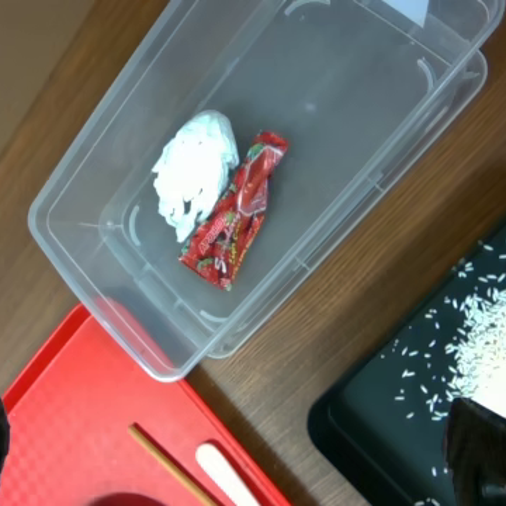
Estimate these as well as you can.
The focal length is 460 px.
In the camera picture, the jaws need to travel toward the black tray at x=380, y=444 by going down.
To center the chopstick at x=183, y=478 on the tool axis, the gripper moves 3.9 cm left and 28.7 cm down.
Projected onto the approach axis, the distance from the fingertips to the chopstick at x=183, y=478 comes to 21.7 cm.
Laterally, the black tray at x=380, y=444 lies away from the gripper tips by 12.0 cm right.
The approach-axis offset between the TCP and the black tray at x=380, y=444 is 18.9 cm.
